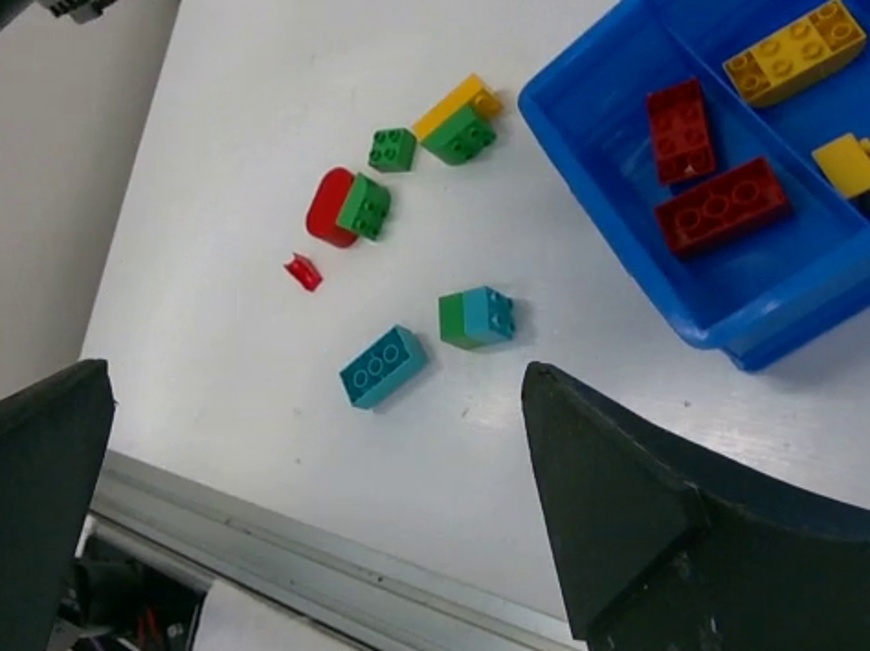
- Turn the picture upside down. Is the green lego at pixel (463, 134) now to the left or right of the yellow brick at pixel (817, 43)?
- Right.
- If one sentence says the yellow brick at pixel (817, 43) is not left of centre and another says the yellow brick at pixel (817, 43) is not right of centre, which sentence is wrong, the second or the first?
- The second.
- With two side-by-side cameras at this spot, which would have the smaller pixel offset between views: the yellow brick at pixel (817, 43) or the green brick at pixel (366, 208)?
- The green brick.
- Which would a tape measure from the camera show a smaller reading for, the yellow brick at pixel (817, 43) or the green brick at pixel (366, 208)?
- The yellow brick.
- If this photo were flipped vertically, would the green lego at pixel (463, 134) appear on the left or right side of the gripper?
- Right.
